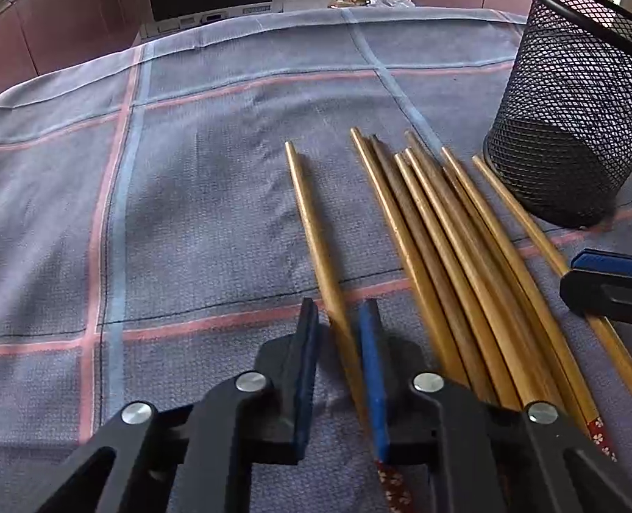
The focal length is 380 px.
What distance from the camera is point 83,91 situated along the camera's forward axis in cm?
22.0

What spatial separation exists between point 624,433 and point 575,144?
0.123 meters

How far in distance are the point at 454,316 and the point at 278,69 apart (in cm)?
18.6

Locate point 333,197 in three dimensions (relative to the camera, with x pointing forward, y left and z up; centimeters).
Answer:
(16.3, -0.7, 2.6)

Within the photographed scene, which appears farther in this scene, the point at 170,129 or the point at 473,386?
the point at 170,129

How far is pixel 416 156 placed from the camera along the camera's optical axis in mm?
176

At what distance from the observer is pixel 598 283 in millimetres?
112

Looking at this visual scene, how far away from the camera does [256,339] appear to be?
0.416 feet

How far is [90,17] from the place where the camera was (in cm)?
108.0

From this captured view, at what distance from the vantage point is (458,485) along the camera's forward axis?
0.053 meters

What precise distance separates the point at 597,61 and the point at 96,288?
21.4cm

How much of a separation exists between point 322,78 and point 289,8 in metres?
2.254

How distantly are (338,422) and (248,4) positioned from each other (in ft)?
7.914

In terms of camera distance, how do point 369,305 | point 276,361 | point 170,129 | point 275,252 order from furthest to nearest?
1. point 170,129
2. point 275,252
3. point 369,305
4. point 276,361

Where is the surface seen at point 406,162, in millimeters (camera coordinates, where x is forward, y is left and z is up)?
(174, -44, 45)

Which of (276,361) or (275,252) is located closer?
(276,361)

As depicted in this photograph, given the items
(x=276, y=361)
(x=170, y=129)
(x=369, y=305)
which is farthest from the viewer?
(x=170, y=129)

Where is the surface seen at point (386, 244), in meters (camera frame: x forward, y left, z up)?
(0.150, -0.028, 0.005)

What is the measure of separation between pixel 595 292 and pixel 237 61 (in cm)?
24.6

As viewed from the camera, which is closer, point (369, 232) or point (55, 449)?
point (55, 449)

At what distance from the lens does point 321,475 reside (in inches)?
3.99

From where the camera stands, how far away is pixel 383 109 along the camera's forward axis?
201 millimetres

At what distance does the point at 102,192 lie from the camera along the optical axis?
0.163 metres
